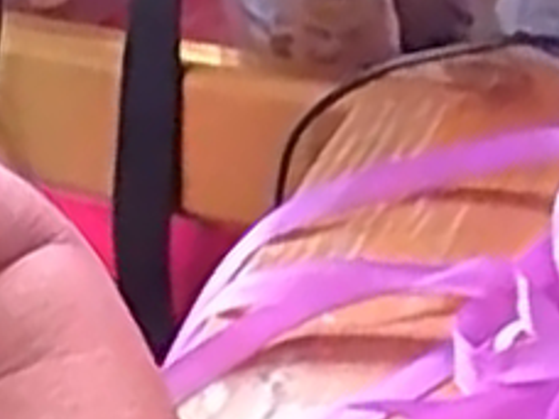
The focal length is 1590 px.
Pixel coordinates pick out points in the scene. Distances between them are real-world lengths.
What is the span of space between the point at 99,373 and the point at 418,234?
0.618 feet

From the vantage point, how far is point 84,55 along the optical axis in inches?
24.20

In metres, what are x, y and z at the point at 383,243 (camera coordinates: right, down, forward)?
(0.028, 0.009, 0.433)

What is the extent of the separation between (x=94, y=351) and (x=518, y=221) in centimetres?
19.3

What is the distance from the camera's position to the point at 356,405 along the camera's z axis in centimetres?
36.5

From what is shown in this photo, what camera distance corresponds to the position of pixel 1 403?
0.252 m

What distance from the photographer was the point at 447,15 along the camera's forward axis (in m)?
0.617

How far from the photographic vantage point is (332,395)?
0.372 m

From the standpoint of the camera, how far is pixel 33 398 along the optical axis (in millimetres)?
253

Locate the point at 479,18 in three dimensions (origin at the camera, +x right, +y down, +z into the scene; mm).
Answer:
(76, -73, 608)

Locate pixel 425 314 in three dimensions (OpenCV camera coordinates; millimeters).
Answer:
(35, 25, 389)

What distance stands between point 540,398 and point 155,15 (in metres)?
0.289

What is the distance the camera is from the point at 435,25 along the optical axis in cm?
62.2

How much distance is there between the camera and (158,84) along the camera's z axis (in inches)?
23.58

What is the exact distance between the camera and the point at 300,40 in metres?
0.630
